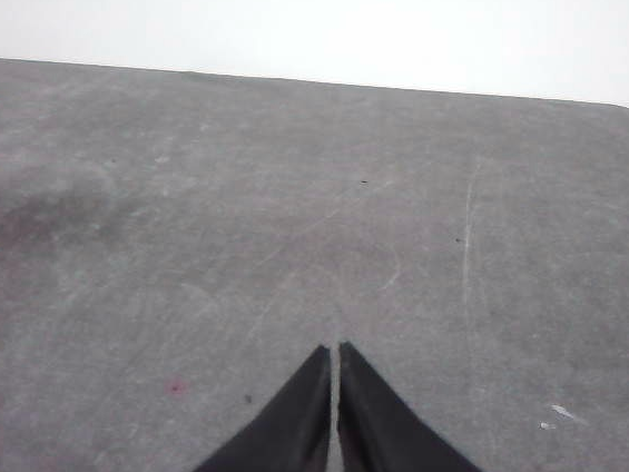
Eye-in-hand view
Along the camera's viewing axis, point (585, 267) is 35.7 centimeters out.
Along the camera's viewing axis, point (217, 393) is 25.3 centimeters out.
Along the camera's viewing axis, point (424, 38) is 65.4 centimeters out.
Along the camera's viewing axis, point (403, 151) is 51.6 centimeters out.
Along the camera's viewing axis, point (352, 70) is 68.5 centimeters out.
Along the camera's viewing axis, point (188, 391) is 25.2 centimeters out.
